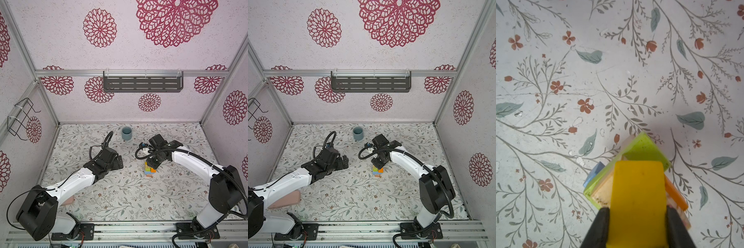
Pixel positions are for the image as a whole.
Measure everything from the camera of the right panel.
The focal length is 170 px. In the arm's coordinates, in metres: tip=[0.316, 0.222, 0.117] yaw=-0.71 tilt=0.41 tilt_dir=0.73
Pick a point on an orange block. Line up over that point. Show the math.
Orange block: at (677, 194)
Where the gripper would land: (636, 218)
Gap right in the picture ≈ 0.032 m
Gap up in the picture ≈ -0.003 m
Picture right, in the arm's axes = (cos(yaw), sin(yaw)) = (cos(-0.71), sin(-0.71)) = (0.758, -0.652)
Picture up, in the arm's axes = (-sin(yaw), cos(yaw)) = (0.652, 0.758)
Move = gap right · picture right + gap up · picture up = 0.032 · (0.758, -0.652) + (-0.003) · (0.652, 0.758) = (0.022, -0.023) m
New position = tip + move = (0.316, 0.222) + (0.022, -0.023) = (0.338, 0.199) m
Distance to move = √(0.022² + (-0.023)²) = 0.032 m
Lined up before the move (within 0.02 m)? 0.032 ≥ 0.02, so no
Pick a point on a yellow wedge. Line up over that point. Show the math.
Yellow wedge: at (637, 204)
Where the gripper would land: (636, 218)
Gap right in the picture ≈ 0.000 m
Gap up in the picture ≈ 0.009 m
Picture right, in the arm's axes = (cos(yaw), sin(yaw)) = (cos(-0.71), sin(-0.71)) = (0.758, -0.652)
Picture up, in the arm's axes = (-sin(yaw), cos(yaw)) = (0.652, 0.758)
Move = gap right · picture right + gap up · picture up = 0.000 · (0.758, -0.652) + 0.009 · (0.652, 0.758) = (0.006, 0.007) m
New position = tip + move = (0.316, 0.222) + (0.006, 0.007) = (0.322, 0.229) m
Distance to move = √(0.006² + 0.007²) = 0.009 m
Lined up before the move (within 0.02 m)? 0.009 < 0.02, so yes
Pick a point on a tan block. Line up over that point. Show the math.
Tan block: at (603, 191)
Where the gripper would land: (636, 218)
Gap right in the picture ≈ -0.020 m
Gap up in the picture ≈ 0.008 m
Picture right, in the arm's axes = (cos(yaw), sin(yaw)) = (cos(-0.71), sin(-0.71)) = (0.758, -0.652)
Picture up, in the arm's axes = (-sin(yaw), cos(yaw)) = (0.652, 0.758)
Move = gap right · picture right + gap up · picture up = -0.020 · (0.758, -0.652) + 0.008 · (0.652, 0.758) = (-0.010, 0.019) m
New position = tip + move = (0.316, 0.222) + (-0.010, 0.019) = (0.306, 0.241) m
Distance to move = √((-0.010)² + 0.019²) = 0.021 m
Lined up before the move (within 0.02 m)? 0.021 ≥ 0.02, so no
